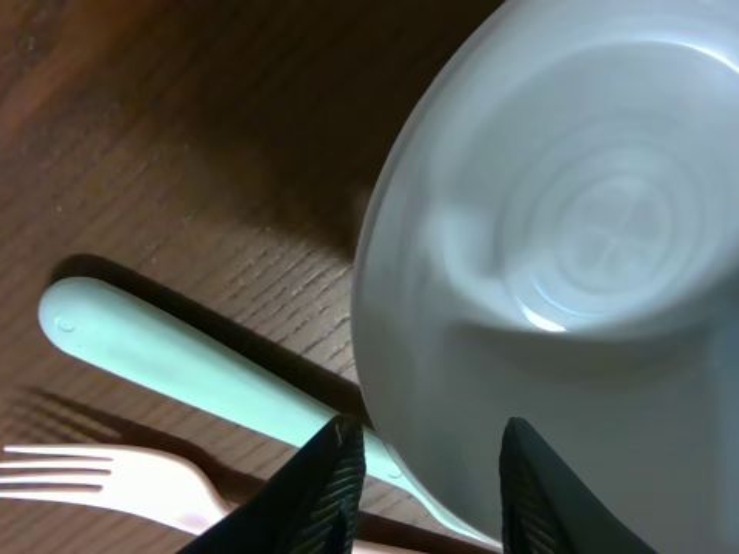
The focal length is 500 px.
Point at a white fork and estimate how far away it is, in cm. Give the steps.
Position in the image: (139, 482)
Endpoints: (5, 460), (224, 501)
Apparent size = sqrt((224 - 5)^2 + (501 - 460)^2) = 223 px
True size: about 6.3 cm
Depth = focal length * true size / apparent size = 500 * 6.3 / 223 = 14.1 cm
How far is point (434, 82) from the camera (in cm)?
10.6
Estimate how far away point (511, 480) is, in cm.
8.7
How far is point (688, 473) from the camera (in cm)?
11.1
